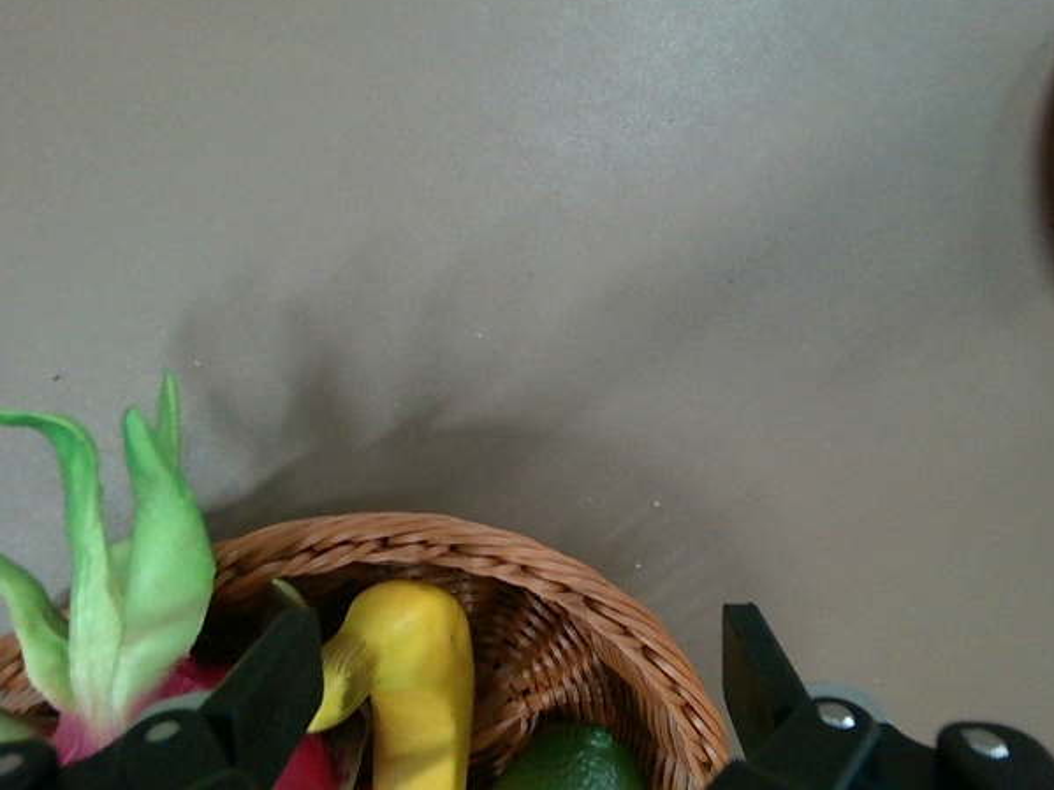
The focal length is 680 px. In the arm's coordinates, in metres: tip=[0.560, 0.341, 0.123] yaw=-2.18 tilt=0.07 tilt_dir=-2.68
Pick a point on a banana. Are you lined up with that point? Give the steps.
Banana: pixel (412, 685)
Spot straight below the gripper: (521, 469)
Error right in the picture ≈ -0.034 m
Error up in the picture ≈ -0.043 m
Picture right, in the arm's axes = (cos(yaw), sin(yaw)) = (cos(-2.18), sin(-2.18)) = (-0.572, -0.820)
Picture up, in the arm's axes = (-sin(yaw), cos(yaw)) = (0.820, -0.572)
Move = error right * picture right + error up * picture up = -0.034 * (-0.572, -0.820) + (-0.043) * (0.820, -0.572) = (-0.016, 0.052) m
Goal = tip + move = (0.560, 0.341) + (-0.016, 0.052) = (0.544, 0.393) m
Length of the move = sqrt((-0.016)^2 + 0.052^2) = 0.054 m
Lined up (within 0.02 m)? 0.054 >= 0.02, so no
